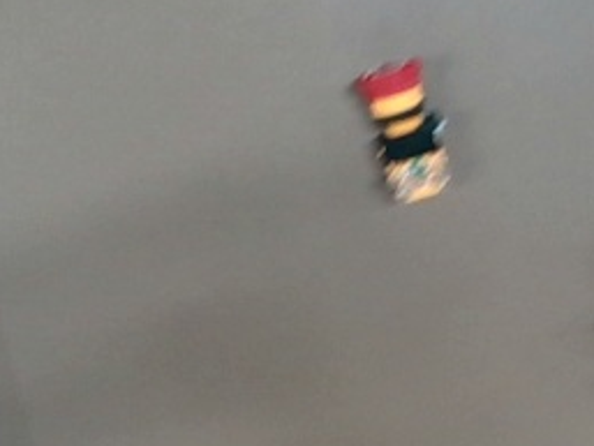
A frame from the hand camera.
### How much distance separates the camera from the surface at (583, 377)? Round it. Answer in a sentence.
In camera coordinates, the surface at (583, 377) has a depth of 56 cm.

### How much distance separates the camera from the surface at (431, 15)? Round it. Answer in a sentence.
In camera coordinates, the surface at (431, 15) has a depth of 52 cm.

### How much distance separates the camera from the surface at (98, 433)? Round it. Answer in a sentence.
In camera coordinates, the surface at (98, 433) has a depth of 59 cm.

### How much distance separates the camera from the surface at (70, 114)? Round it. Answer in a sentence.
In camera coordinates, the surface at (70, 114) has a depth of 55 cm.

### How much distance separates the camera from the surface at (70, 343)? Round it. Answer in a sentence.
In camera coordinates, the surface at (70, 343) has a depth of 58 cm.

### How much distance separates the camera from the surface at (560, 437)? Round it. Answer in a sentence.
In camera coordinates, the surface at (560, 437) has a depth of 57 cm.

